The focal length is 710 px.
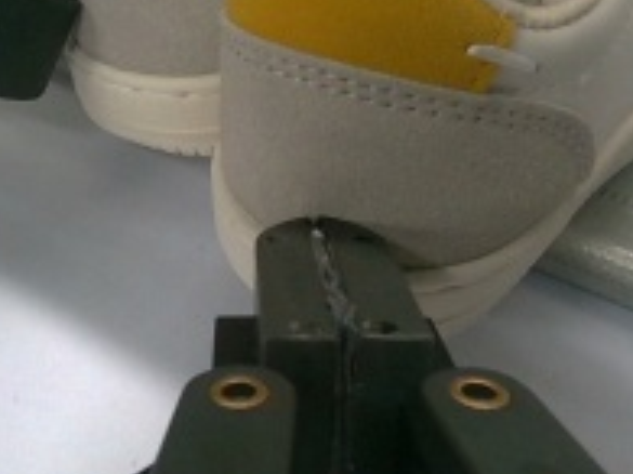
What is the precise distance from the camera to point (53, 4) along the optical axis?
5.32 inches

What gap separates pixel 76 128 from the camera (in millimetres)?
192

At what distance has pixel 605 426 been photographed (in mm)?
133

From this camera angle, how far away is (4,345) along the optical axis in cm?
15.3

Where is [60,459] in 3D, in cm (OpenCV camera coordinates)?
(-5.1, 4.4, 13.6)

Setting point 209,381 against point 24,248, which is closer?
point 209,381

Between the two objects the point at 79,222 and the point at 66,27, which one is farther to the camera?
the point at 79,222

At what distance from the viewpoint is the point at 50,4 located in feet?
0.441

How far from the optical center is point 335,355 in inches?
2.96

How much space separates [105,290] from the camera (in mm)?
159

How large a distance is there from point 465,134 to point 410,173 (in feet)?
0.061

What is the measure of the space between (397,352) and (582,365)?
79mm

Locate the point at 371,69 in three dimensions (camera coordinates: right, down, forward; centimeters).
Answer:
(0.7, -2.3, 10.0)

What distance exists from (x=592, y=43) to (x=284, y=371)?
0.055m

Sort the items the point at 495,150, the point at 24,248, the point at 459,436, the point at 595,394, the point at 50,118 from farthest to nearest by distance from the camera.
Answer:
the point at 50,118
the point at 24,248
the point at 595,394
the point at 495,150
the point at 459,436

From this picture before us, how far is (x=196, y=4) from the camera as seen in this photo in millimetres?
135

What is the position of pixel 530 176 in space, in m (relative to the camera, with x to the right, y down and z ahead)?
(0.028, -0.008, 0.096)

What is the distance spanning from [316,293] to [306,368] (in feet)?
0.035

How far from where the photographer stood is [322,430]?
0.077 m

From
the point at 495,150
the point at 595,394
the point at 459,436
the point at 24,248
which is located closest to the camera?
the point at 459,436

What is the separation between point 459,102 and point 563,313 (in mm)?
62

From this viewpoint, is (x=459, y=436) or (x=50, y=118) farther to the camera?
(x=50, y=118)
